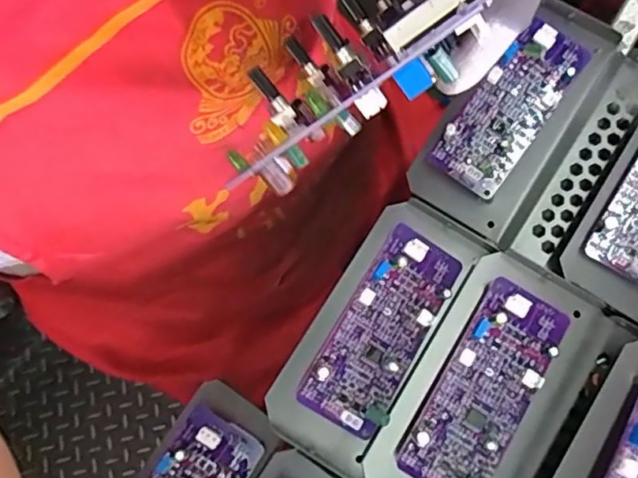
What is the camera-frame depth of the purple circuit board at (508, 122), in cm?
34.5
